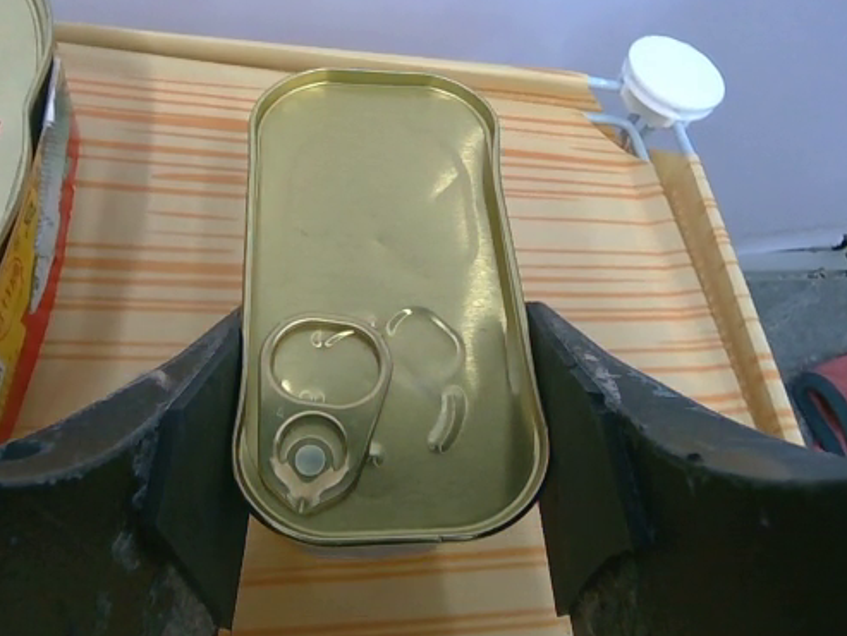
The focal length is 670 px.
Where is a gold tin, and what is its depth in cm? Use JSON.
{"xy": [389, 425], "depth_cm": 11.4}
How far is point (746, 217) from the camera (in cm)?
57.7
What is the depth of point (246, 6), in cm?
32.2
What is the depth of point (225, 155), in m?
0.197
